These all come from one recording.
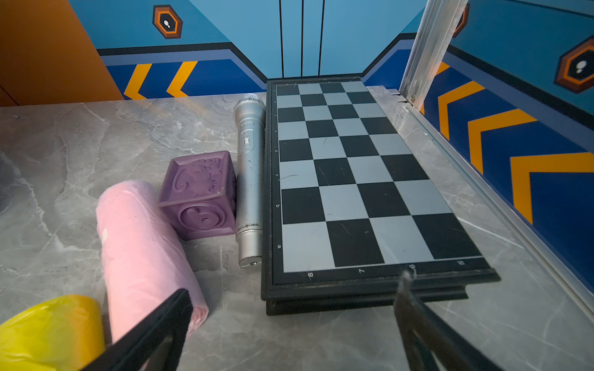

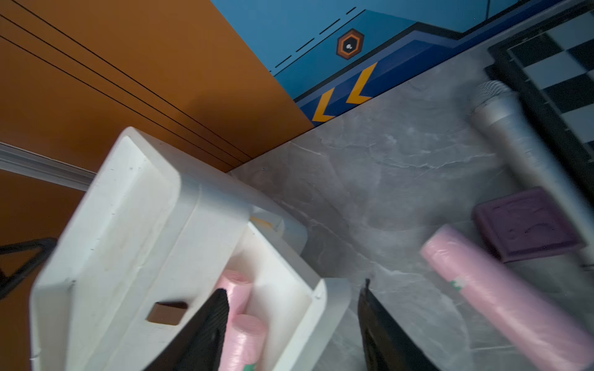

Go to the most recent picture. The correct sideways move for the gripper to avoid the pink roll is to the left.
